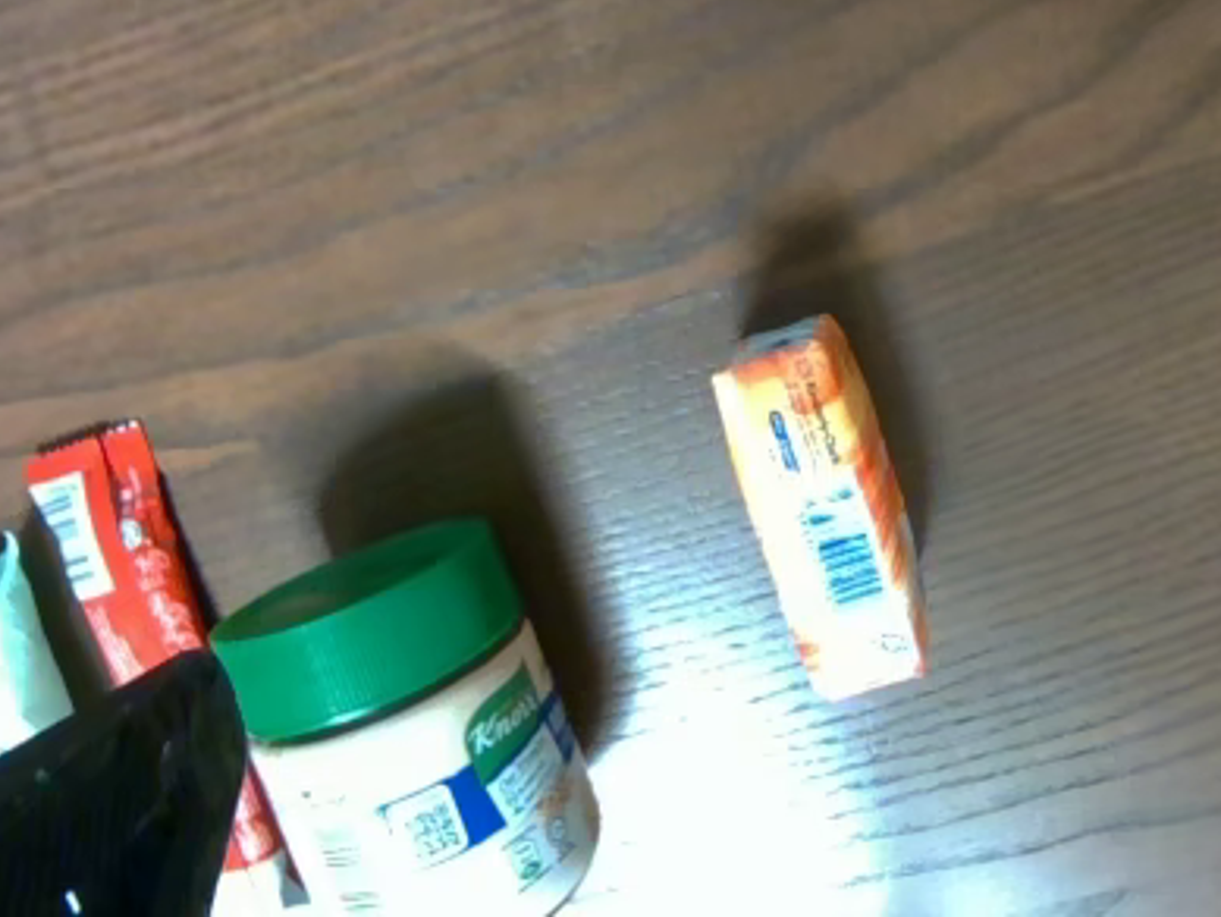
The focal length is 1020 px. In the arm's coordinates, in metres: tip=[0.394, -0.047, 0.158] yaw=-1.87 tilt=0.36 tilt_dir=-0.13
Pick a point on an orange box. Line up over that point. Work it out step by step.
Orange box: at (811, 456)
Where the gripper would land: (764, 477)
Error right in the picture ≈ 0.009 m
Error up in the picture ≈ 0.005 m
Picture right, in the arm's axes = (cos(yaw), sin(yaw)) = (cos(-1.87), sin(-1.87)) = (-0.295, -0.956)
Picture up, in the arm's axes = (-sin(yaw), cos(yaw)) = (0.956, -0.295)
Move = error right × picture right + error up × picture up = 0.009 × (-0.295, -0.956) + 0.005 × (0.956, -0.295) = (0.002, -0.010) m
New position = tip + move = (0.394, -0.047) + (0.002, -0.010) = (0.396, -0.057) m
Length of the move = √(0.002² + (-0.010)²) = 0.010 m
Lined up to begin with (within 0.02 m)? 0.010 < 0.02, so yes
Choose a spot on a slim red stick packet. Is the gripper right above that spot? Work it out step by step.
Slim red stick packet: at (92, 475)
Where the gripper would land: (764, 477)
Error right in the picture ≈ -0.180 m
Error up in the picture ≈ -0.013 m
Picture right, in the arm's axes = (cos(yaw), sin(yaw)) = (cos(-1.87), sin(-1.87)) = (-0.295, -0.956)
Picture up, in the arm's axes = (-sin(yaw), cos(yaw)) = (0.956, -0.295)
Move = error right × picture right + error up × picture up = -0.180 × (-0.295, -0.956) + (-0.013) × (0.956, -0.295) = (0.041, 0.176) m
New position = tip + move = (0.394, -0.047) + (0.041, 0.176) = (0.435, 0.129) m
Length of the move = √(0.041² + 0.176²) = 0.181 m
Lined up (within 0.02 m)? 0.181 ≥ 0.02, so no
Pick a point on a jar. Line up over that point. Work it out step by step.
Jar: at (412, 745)
Where the gripper would land: (764, 477)
Error right in the picture ≈ -0.072 m
Error up in the picture ≈ -0.056 m
Picture right, in the arm's axes = (cos(yaw), sin(yaw)) = (cos(-1.87), sin(-1.87)) = (-0.295, -0.956)
Picture up, in the arm's axes = (-sin(yaw), cos(yaw)) = (0.956, -0.295)
Move = error right × picture right + error up × picture up = -0.072 × (-0.295, -0.956) + (-0.056) × (0.956, -0.295) = (-0.032, 0.085) m
New position = tip + move = (0.394, -0.047) + (-0.032, 0.085) = (0.362, 0.038) m
Length of the move = √((-0.032)² + 0.085²) = 0.091 m
Lined up to begin with (within 0.02 m)? 0.091 ≥ 0.02, so no
